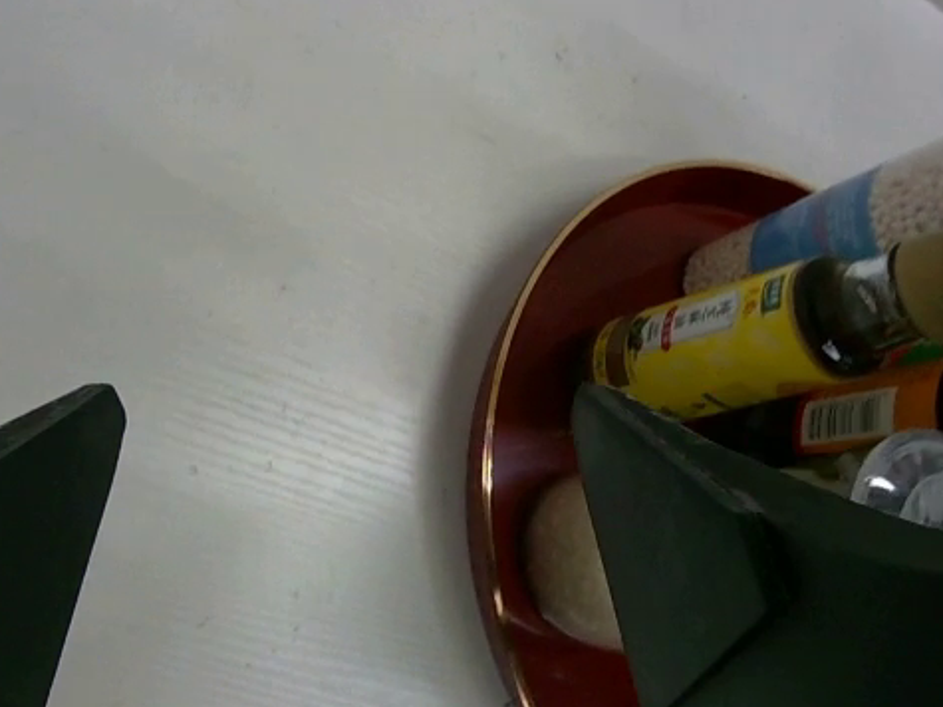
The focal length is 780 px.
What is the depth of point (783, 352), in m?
0.219
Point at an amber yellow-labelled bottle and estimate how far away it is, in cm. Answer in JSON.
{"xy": [791, 330], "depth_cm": 21.5}
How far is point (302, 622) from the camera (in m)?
0.244
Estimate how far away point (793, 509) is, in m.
0.083
